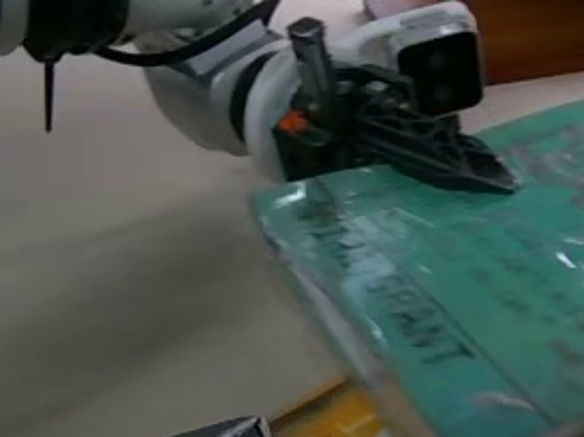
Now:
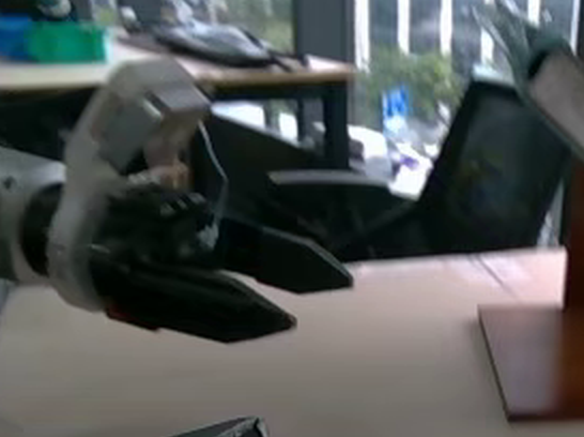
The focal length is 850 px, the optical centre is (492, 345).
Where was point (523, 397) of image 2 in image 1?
hidden
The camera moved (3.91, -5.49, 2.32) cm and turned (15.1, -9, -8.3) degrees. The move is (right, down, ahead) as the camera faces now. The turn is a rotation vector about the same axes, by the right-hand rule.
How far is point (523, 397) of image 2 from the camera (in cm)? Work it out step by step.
Same point in image 1: hidden, so can't triangulate
Estimated depth ≈ 48.6 cm
